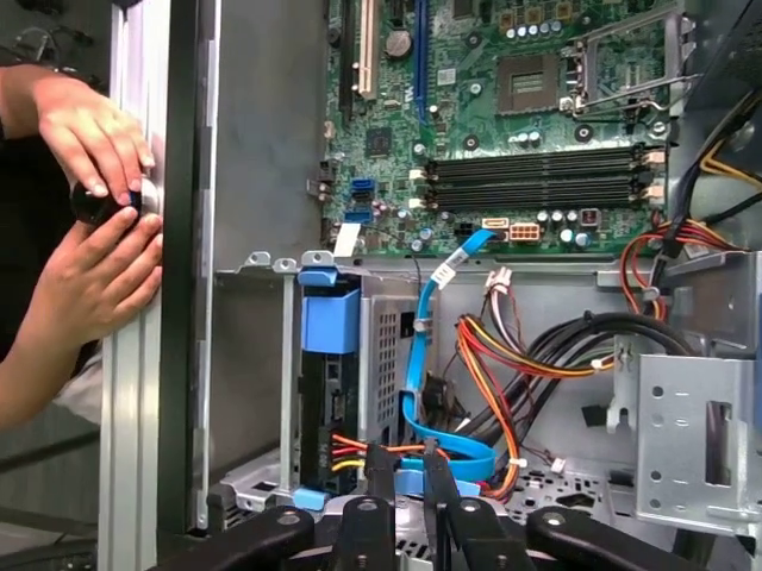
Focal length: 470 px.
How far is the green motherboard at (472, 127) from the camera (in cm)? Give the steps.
True size ≈ 23.8 cm
Edges: (325, 127), (663, 127)
Apparent size = 663 - 325 = 338 px
Distance from the camera = focal length · true size / apparent size = 470 · 23.8 / 338 = 33.1 cm
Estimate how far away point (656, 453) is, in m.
0.17
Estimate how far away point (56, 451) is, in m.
1.26
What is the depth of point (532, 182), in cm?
31.8
